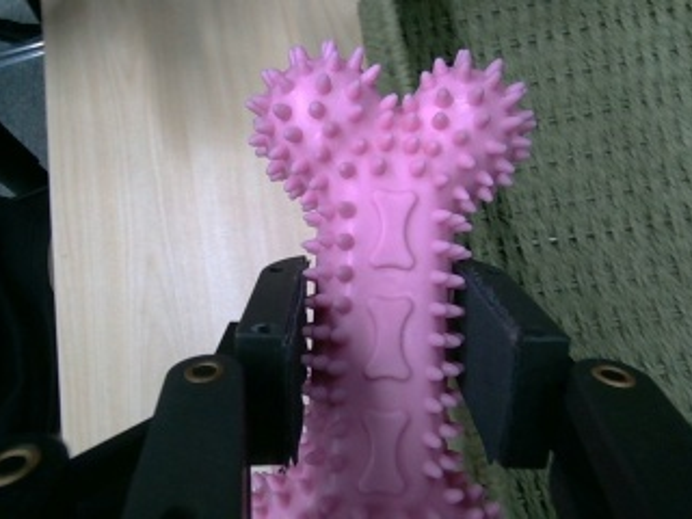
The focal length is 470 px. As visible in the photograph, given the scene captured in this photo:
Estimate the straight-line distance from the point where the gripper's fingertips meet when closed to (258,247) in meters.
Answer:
0.193

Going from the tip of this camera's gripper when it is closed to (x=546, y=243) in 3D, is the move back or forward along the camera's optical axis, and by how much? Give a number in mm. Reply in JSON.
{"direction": "forward", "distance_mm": 155}

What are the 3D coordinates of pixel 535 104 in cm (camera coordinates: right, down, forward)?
(11.5, -9.4, 28.7)

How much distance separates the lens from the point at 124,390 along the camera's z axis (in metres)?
0.285

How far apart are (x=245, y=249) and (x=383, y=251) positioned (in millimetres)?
234

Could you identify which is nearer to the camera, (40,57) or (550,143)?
(550,143)

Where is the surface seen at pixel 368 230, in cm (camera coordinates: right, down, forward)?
(0.4, -0.5, 7.4)

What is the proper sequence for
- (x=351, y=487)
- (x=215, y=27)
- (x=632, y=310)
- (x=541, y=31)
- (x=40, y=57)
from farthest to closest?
1. (x=40, y=57)
2. (x=215, y=27)
3. (x=541, y=31)
4. (x=632, y=310)
5. (x=351, y=487)

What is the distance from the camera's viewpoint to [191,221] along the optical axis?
0.306 m

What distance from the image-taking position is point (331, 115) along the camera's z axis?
0.076 m

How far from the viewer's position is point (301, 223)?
0.966 feet

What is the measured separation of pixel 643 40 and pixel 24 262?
0.488m

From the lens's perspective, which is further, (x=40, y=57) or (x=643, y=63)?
(x=40, y=57)

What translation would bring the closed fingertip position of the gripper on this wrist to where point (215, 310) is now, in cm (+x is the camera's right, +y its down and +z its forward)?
(-8.7, 2.5, 17.7)

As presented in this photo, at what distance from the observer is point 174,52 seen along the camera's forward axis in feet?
1.119

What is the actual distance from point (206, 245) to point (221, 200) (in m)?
0.032

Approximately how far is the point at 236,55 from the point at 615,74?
0.810ft

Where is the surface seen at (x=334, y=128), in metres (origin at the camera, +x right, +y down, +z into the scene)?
(-0.002, -0.021, 0.075)

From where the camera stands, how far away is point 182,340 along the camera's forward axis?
28.8cm

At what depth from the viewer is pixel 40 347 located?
1.234 feet

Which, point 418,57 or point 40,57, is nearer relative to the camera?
point 418,57

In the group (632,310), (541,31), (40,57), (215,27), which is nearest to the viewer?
(632,310)

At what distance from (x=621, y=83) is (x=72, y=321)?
0.373 m

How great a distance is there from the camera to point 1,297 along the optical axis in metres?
0.377

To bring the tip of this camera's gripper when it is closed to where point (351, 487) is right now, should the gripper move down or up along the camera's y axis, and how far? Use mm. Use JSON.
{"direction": "down", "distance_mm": 29}

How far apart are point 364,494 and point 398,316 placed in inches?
1.09

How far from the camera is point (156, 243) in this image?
306 millimetres
